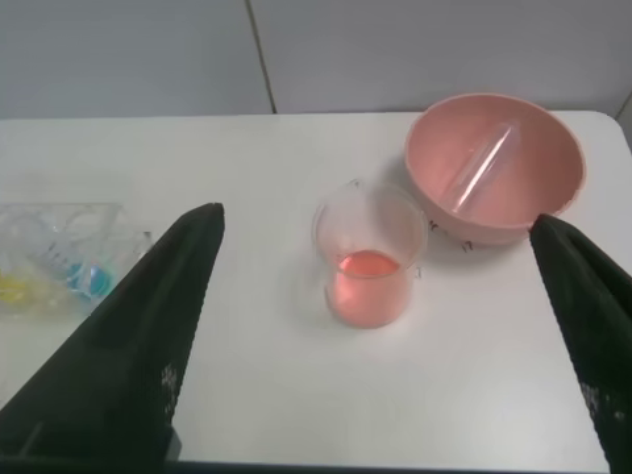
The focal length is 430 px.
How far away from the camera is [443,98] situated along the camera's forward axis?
18.62 inches

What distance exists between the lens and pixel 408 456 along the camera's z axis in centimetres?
31.2

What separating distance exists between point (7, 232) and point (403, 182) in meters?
0.38

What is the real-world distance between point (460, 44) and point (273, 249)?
0.27m

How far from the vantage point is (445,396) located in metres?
0.33

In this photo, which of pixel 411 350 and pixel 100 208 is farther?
pixel 100 208

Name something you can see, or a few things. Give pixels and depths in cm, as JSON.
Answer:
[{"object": "emptied tube", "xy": [475, 167], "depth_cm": 41.1}]

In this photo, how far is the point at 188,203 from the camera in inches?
17.91

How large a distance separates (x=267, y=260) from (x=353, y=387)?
14.3 cm

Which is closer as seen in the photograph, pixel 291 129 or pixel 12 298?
pixel 12 298

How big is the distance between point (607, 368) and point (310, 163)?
403 millimetres

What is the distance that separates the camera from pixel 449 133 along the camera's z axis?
1.340 feet

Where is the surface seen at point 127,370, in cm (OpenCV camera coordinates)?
(-3.2, 2.3, 7.4)

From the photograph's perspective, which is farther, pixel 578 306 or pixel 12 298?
pixel 12 298

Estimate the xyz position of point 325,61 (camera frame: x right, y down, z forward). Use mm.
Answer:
(11, -181, 443)

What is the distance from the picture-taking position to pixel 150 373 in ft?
0.27

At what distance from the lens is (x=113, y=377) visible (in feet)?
0.24

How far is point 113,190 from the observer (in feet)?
1.56
